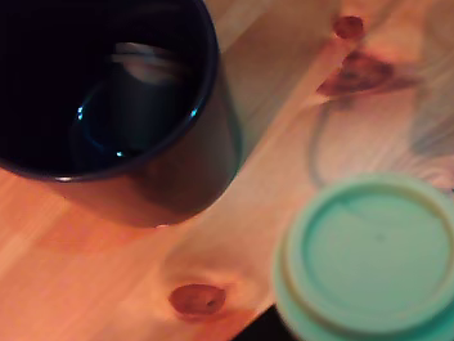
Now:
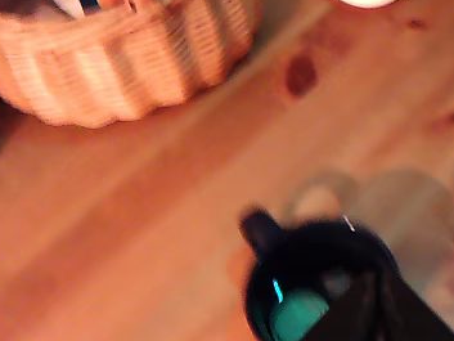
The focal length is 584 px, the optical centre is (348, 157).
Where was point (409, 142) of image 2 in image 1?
out of view
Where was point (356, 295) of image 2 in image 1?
on the gripper
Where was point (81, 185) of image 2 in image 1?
out of view
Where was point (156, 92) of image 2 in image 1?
out of view
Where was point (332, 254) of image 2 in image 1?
[121, 12]
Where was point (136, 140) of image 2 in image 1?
out of view
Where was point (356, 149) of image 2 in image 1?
out of view
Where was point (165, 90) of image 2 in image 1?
out of view
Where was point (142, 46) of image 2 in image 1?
out of view
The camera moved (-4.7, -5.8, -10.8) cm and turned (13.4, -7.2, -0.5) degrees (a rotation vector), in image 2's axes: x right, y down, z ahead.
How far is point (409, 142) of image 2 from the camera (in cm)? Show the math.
In image 1: out of view, so can't triangulate
Depth: about 45.3 cm
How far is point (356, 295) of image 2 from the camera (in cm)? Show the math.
In image 1: it moves with the camera, so can't triangulate
Depth: about 11.7 cm
